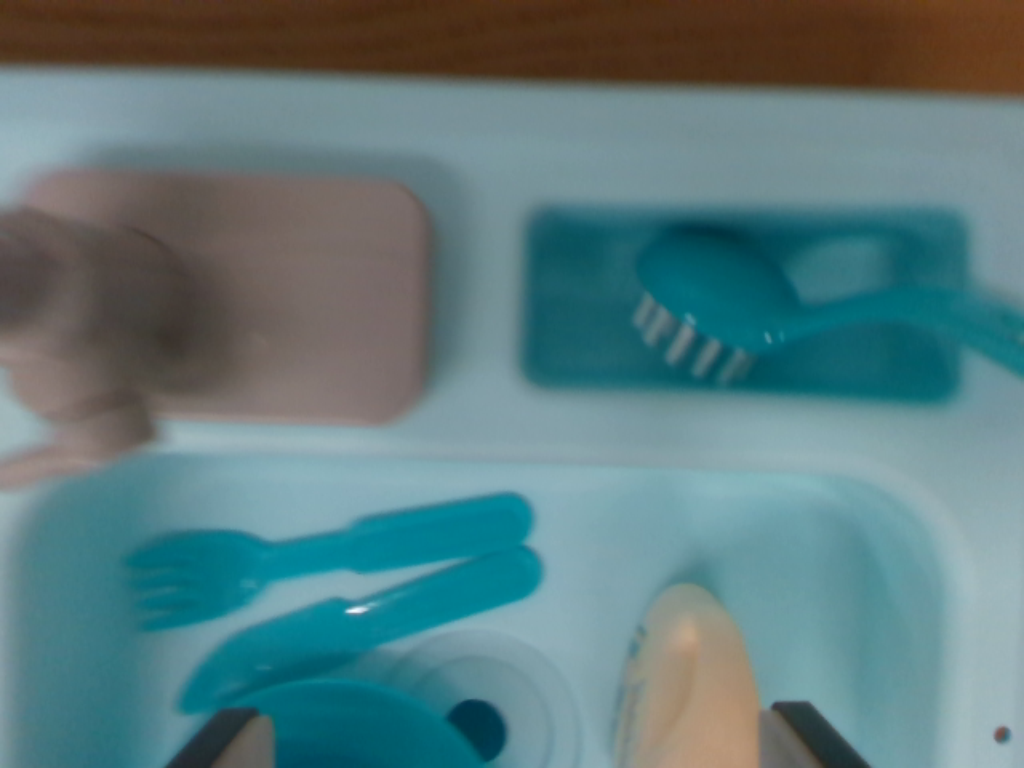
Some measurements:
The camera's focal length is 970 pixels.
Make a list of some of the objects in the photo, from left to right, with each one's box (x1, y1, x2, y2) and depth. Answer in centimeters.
- light blue toy sink: [0, 70, 1024, 768], 24.9 cm
- taupe toy faucet: [0, 170, 430, 490], 16.8 cm
- teal toy fork: [125, 493, 533, 630], 26.6 cm
- teal toy knife: [179, 546, 542, 714], 27.0 cm
- teal bowl: [234, 678, 482, 768], 26.3 cm
- beige plastic bottle: [614, 584, 760, 768], 20.6 cm
- teal scrub brush: [634, 227, 1024, 386], 21.0 cm

